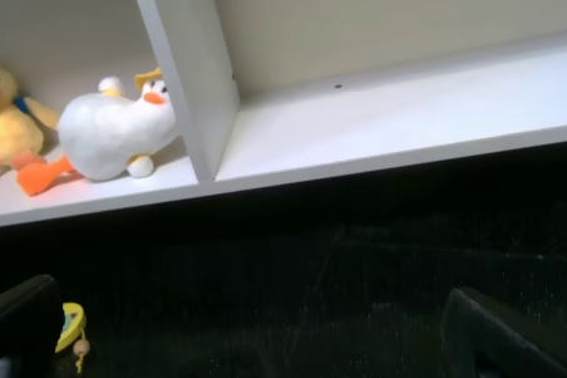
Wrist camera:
If you numbered the yellow duck plush @ <10, 138> and the white duck plush @ <116, 129> from left to right, which would get number 1: the yellow duck plush @ <10, 138> or the white duck plush @ <116, 129>?
=> the yellow duck plush
If the white duck plush @ <116, 129> were slid straight toward the yellow duck plush @ <10, 138>, would it move right or left across the image?
=> left
